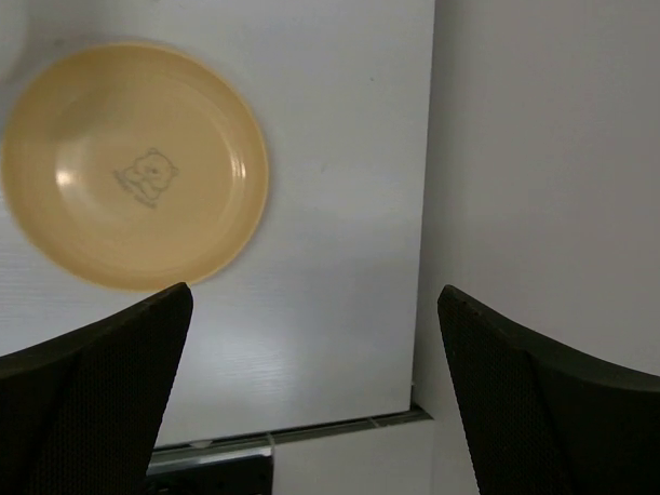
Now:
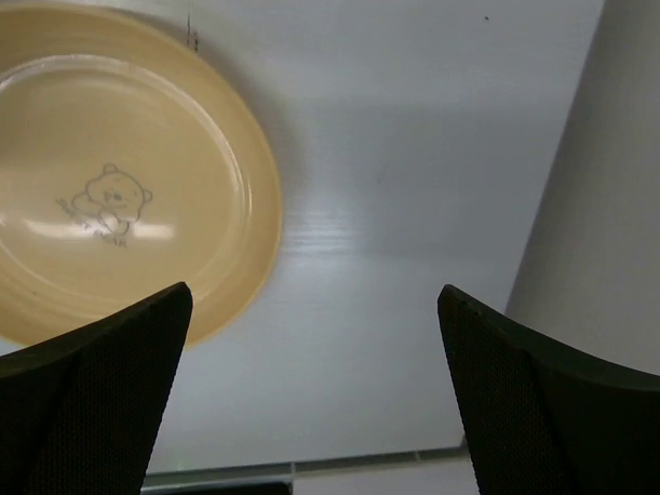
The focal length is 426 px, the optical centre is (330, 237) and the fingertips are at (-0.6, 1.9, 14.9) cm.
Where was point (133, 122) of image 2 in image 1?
[172, 120]
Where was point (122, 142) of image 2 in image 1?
[163, 133]
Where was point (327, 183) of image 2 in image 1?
[292, 171]
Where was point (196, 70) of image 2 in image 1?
[217, 89]
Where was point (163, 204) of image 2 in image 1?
[185, 178]
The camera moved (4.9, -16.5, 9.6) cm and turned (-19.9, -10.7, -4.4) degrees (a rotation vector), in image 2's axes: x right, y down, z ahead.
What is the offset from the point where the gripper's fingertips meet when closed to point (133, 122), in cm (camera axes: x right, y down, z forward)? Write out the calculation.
In image 1: (172, 120)
Lens distortion: small
Without the rotation = (172, 120) rotated by (19.9, 10.7, 4.4) degrees = (255, -63)
Disparity in y = -63 - 122 = -185 px
Pixels from centre = -63 - 237 = -300 px
Depth = (focal length · move down - pixels from centre · move ahead) / disparity = (426 · (-16.5) - (-300) · 9.6) / (-185) = (-7029 - (-2880)) / (-185) = -4149 / (-185) = 22.4 cm
Right of the camera ≈ -10.5 cm
Down from the camera ≈ -6.1 cm
Offset = (right, down, depth) - fingertips = (-10.5, -6.1, 22.4) - (-0.6, 1.9, 14.9) = (-9.9, -8.0, 7.5) cm
If I closed now, would that point be between the fingertips? no
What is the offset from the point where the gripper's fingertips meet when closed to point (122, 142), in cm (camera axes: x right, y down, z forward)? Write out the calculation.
In image 1: (163, 133)
Lens distortion: small
Without the rotation = (163, 133) rotated by (19.9, 10.7, 4.4) degrees = (246, -46)
Disparity in y = -46 - 142 = -188 px
Pixels from centre = -46 - 237 = -283 px
Depth = (focal length · move down - pixels from centre · move ahead) / disparity = (426 · (-16.5) - (-283) · 9.6) / (-188) = (-7029 - (-2716.8)) / (-188) = -4312.2 / (-188) = 22.9 cm
Right of the camera ≈ -11.3 cm
Down from the camera ≈ -5.2 cm
Offset = (right, down, depth) - fingertips = (-11.3, -5.2, 22.9) - (-0.6, 1.9, 14.9) = (-10.7, -7.1, 8.0) cm
If I closed now, would that point be between the fingertips? no
